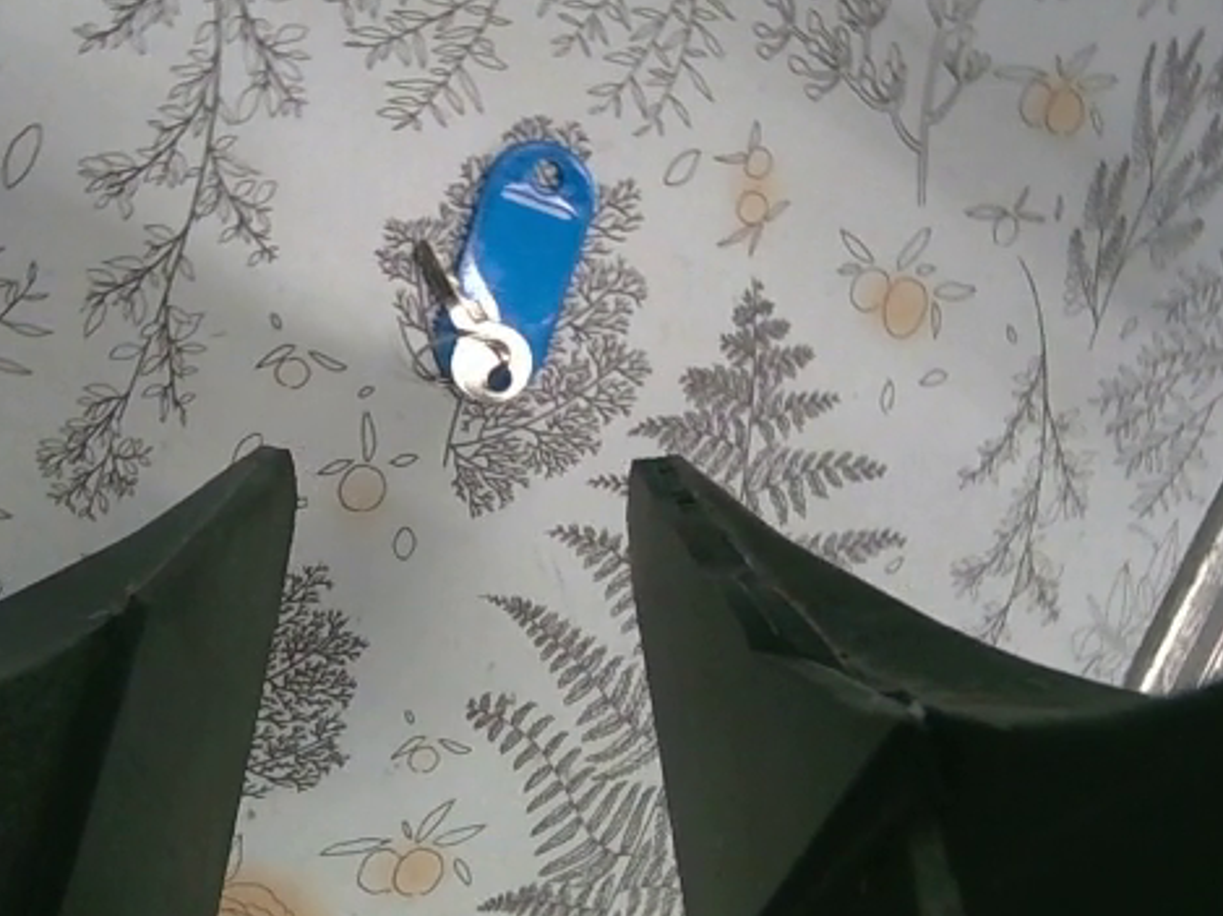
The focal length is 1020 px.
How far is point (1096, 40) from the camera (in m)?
0.223
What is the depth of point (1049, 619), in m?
0.241
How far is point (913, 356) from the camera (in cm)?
22.0
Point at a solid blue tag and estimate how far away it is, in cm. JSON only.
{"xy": [535, 204], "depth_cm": 19.1}
